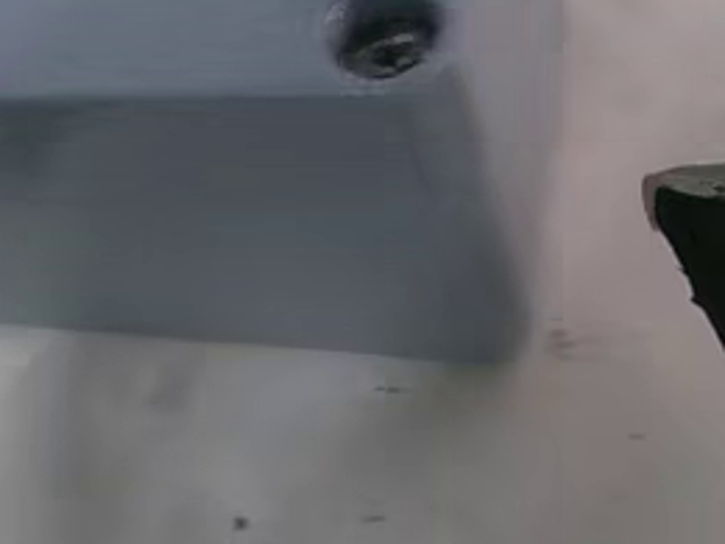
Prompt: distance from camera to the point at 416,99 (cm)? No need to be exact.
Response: Around 8 cm

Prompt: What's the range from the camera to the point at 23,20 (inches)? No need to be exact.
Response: Around 3 in

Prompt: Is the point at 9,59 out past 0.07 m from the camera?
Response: Yes

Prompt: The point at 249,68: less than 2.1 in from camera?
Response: No

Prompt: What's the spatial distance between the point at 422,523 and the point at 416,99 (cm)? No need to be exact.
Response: Around 6 cm

